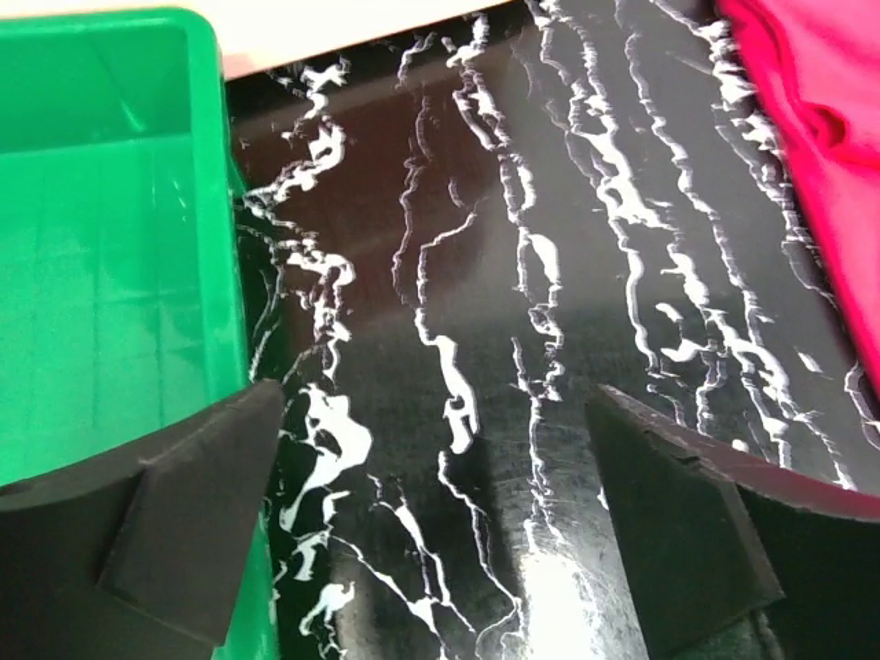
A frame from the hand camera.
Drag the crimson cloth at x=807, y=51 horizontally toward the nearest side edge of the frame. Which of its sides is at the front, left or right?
right
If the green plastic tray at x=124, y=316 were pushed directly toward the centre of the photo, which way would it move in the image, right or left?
right
